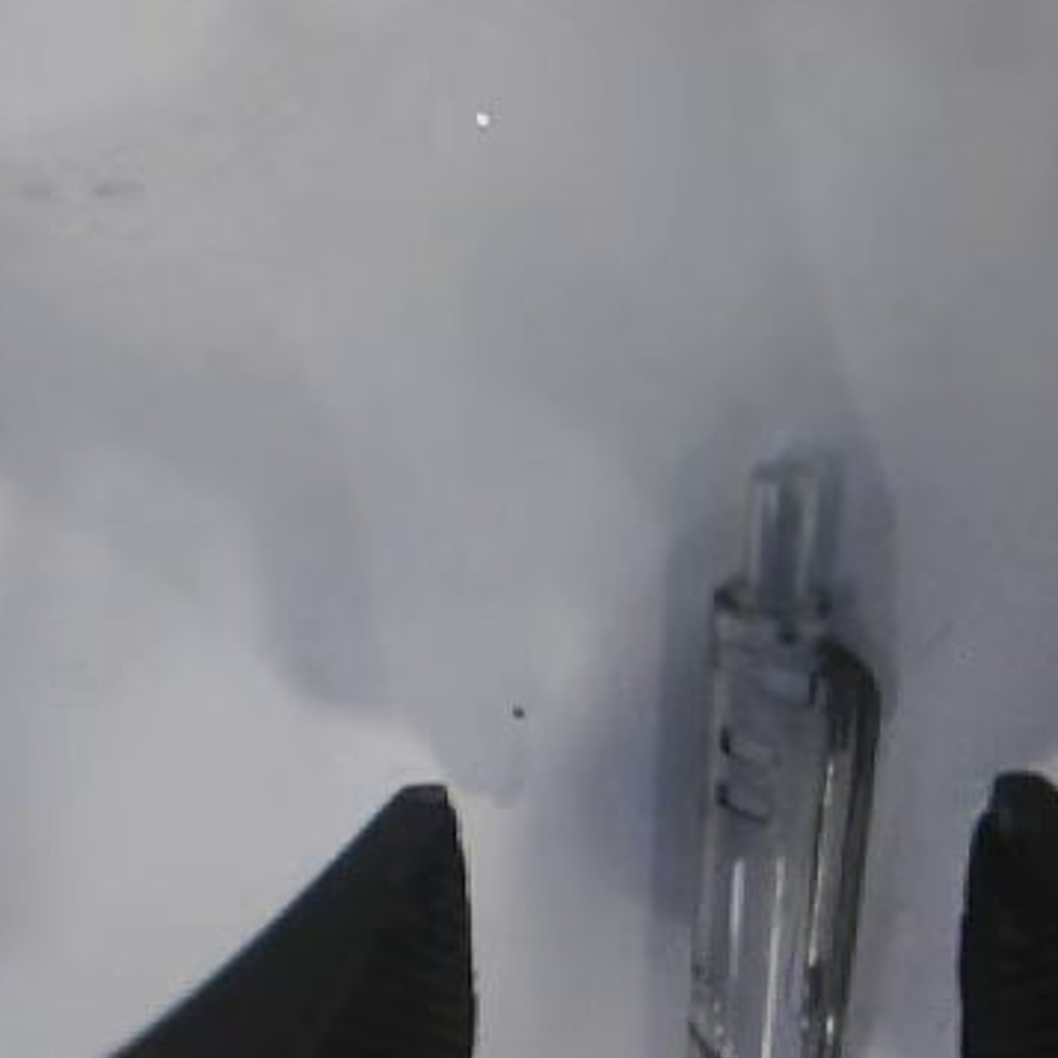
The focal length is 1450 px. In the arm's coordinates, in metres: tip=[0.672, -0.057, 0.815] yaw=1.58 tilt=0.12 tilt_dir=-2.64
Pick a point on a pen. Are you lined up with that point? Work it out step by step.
Pen: at (789, 697)
Spot straight below the gripper: (708, 777)
Gap right in the image: about 0.008 m
Gap up in the image: about 0.007 m
Image right, in the arm's axes = (cos(yaw), sin(yaw)) = (cos(1.58), sin(1.58)) = (-0.009, 1.000)
Image up, in the arm's axes = (-sin(yaw), cos(yaw)) = (-1.000, -0.009)
Move = gap right * image right + gap up * image up = 0.008 * (-0.009, 1.000) + 0.007 * (-1.000, -0.009) = (-0.007, 0.008) m
Target = tip + move = (0.672, -0.057) + (-0.007, 0.008) = (0.665, -0.049) m
Distance to move = sqrt((-0.007)^2 + 0.008^2) = 0.011 m
Lined up (within 0.02 m)? 0.011 < 0.02, so yes
